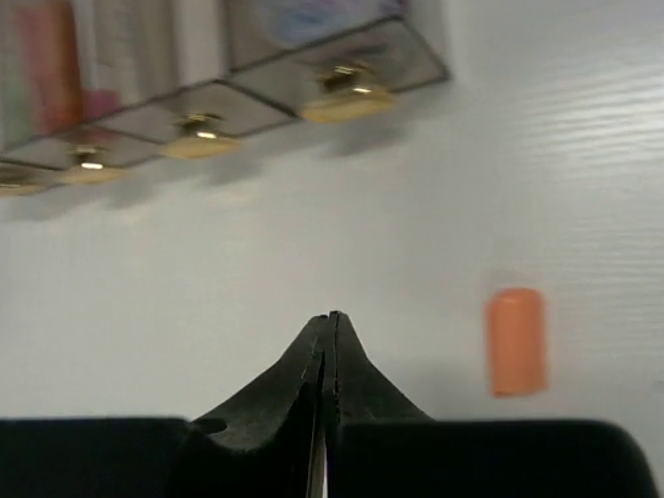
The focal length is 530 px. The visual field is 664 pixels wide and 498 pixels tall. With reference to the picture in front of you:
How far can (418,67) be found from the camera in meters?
0.213

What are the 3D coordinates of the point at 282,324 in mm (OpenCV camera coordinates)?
(-26, 39, 273)

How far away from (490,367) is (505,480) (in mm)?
203

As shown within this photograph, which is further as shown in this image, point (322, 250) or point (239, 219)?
point (239, 219)

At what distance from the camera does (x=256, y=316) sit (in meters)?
0.281

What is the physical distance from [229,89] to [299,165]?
5.7cm

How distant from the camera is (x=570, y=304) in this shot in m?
0.207

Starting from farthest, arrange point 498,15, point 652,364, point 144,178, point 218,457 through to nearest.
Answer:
point 144,178 > point 498,15 > point 652,364 > point 218,457

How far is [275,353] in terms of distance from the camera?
0.275m

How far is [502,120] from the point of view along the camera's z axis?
0.222 m

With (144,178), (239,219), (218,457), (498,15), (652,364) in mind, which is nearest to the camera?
(218,457)

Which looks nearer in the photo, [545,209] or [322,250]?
[545,209]

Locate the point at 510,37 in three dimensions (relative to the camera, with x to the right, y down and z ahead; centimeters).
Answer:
(7.6, -8.9, 22.1)

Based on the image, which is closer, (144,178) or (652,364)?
(652,364)

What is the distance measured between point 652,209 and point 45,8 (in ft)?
1.212

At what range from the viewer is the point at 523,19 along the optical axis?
0.218 meters

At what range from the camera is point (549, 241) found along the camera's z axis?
8.33 inches

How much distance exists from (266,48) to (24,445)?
0.674 ft

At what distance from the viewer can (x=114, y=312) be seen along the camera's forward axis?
0.333m

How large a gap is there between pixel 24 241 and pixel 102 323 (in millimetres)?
100

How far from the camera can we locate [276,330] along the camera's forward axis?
27.5 cm

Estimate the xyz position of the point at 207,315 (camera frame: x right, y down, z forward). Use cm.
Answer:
(-7.0, 3.7, 29.7)

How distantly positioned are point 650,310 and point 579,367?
0.112 ft
